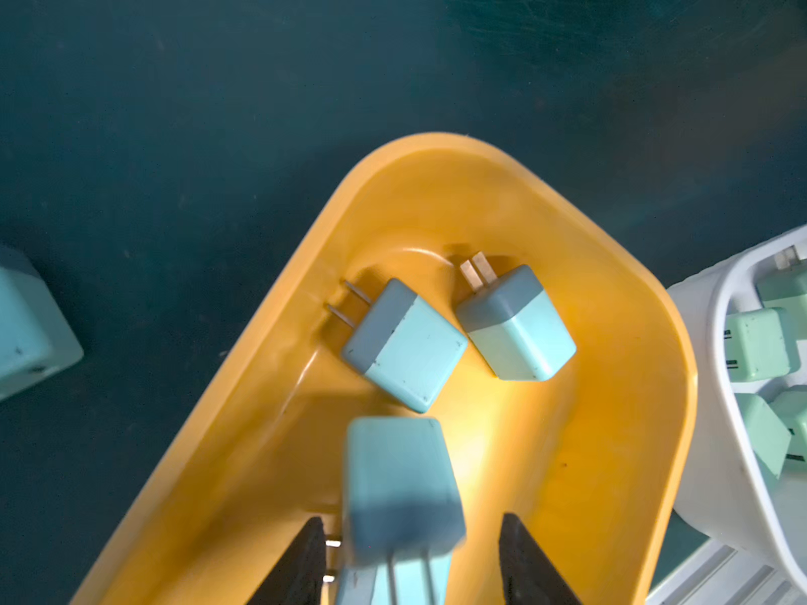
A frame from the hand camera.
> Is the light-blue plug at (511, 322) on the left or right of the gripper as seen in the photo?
right
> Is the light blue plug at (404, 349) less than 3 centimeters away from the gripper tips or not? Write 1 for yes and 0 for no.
0
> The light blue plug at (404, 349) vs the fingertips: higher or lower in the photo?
higher
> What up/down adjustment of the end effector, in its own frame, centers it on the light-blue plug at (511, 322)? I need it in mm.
23 up
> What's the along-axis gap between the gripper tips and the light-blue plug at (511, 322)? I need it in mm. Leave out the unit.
64
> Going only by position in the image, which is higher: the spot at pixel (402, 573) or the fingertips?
the fingertips
